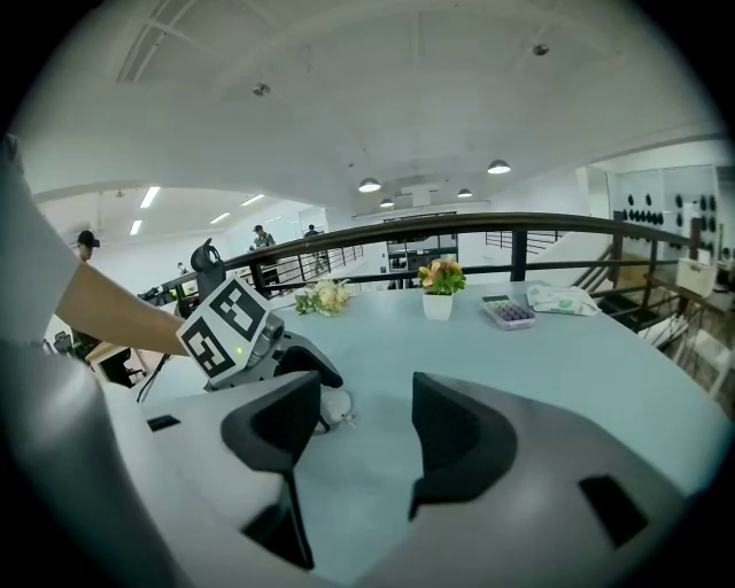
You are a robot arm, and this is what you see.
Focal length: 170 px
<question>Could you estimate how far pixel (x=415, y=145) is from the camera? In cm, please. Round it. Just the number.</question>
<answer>345</answer>
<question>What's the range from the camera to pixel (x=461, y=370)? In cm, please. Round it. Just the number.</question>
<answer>24</answer>
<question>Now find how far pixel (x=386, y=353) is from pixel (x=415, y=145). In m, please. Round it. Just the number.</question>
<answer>4.97</answer>
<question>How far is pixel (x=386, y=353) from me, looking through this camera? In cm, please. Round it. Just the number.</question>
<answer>31</answer>
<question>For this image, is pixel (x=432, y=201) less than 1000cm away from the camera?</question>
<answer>yes</answer>
